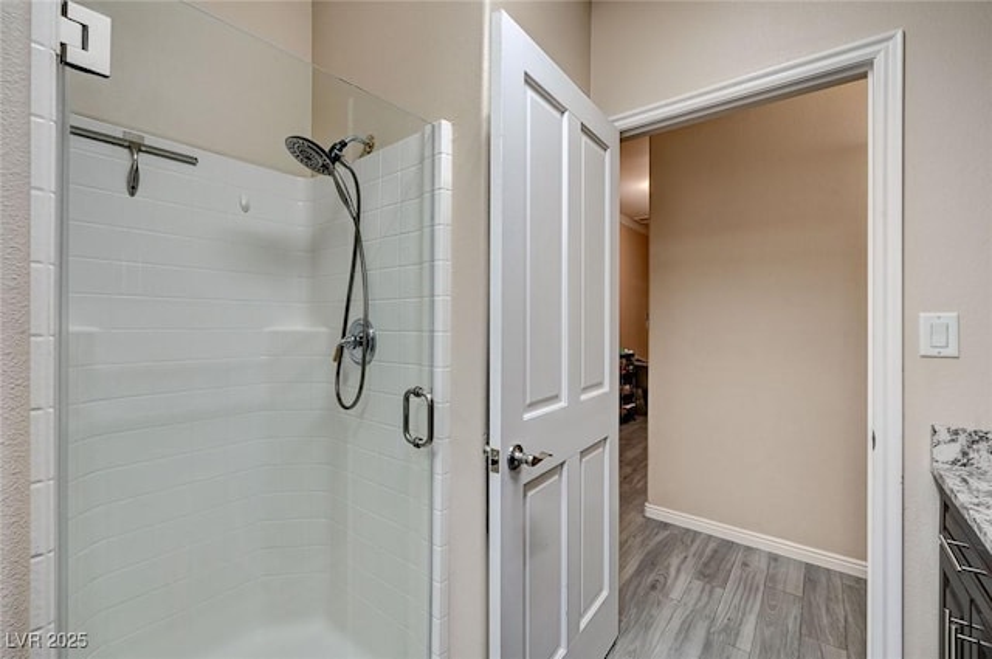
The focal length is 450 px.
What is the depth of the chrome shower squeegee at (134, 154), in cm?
134.8
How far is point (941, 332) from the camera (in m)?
1.198
